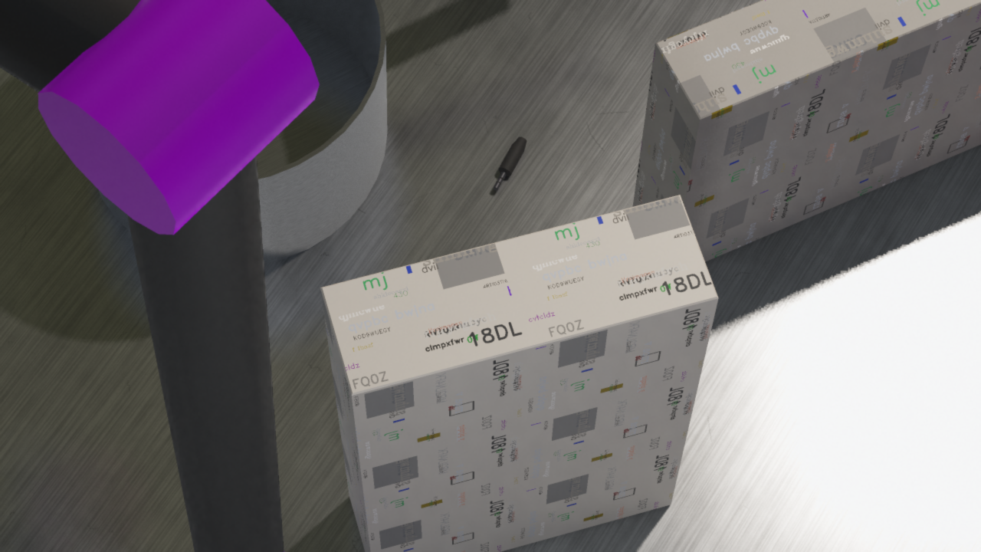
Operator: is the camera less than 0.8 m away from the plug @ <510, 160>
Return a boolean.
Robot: False
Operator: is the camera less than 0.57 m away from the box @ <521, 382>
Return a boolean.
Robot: False
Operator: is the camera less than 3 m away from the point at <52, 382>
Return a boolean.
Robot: True
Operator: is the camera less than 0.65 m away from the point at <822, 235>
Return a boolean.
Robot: False
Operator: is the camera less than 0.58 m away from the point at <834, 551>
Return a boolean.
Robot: False
